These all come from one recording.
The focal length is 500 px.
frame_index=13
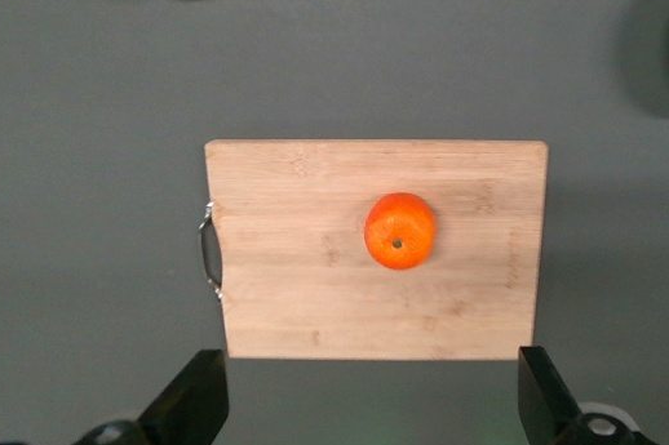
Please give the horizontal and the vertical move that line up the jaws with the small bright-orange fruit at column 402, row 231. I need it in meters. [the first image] right by 0.007, up by 0.002
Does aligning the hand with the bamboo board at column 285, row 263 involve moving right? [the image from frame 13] No
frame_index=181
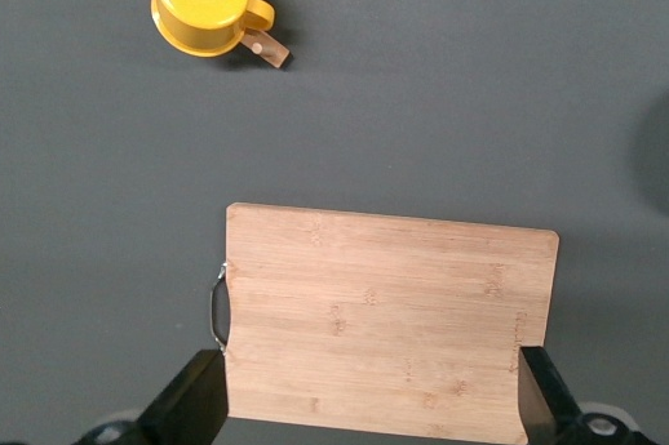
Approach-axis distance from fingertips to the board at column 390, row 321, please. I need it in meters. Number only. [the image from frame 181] 0.342
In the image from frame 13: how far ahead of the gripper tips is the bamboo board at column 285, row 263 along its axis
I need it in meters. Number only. 0.350
